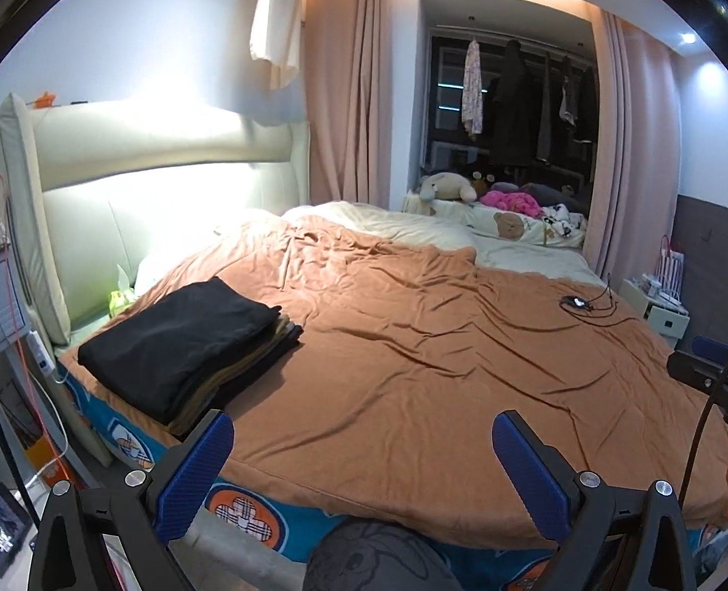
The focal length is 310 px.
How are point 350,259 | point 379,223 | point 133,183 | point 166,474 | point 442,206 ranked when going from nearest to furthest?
point 166,474 → point 133,183 → point 350,259 → point 379,223 → point 442,206

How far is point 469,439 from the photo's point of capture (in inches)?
15.74

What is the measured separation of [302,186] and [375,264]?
1.05 m

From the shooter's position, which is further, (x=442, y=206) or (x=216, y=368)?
(x=442, y=206)

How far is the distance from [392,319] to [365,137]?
1.39 meters

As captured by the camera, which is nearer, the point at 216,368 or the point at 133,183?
the point at 216,368

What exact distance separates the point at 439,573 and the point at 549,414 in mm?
335

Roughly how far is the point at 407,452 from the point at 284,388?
0.23 metres

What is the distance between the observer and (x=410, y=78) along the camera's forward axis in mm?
1562

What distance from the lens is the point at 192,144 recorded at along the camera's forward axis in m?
0.95

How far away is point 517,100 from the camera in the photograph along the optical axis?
1.61 m

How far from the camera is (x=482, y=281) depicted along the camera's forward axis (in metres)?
1.01

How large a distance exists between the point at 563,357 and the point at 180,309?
32.59 inches

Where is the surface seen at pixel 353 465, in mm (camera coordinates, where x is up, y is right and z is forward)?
(-214, -13, 350)

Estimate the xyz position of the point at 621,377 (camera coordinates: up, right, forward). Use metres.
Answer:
(-0.179, 0.613, 0.529)

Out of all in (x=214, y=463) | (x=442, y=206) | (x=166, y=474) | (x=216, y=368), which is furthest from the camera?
(x=442, y=206)

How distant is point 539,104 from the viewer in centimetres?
163.4

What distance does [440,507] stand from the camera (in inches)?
11.66

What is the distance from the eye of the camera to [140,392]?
0.31m

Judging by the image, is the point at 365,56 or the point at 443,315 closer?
the point at 443,315

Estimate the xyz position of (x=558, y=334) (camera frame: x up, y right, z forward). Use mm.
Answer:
(-95, 523, 714)

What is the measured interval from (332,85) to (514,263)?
1.48m

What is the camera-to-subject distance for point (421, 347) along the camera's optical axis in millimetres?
634
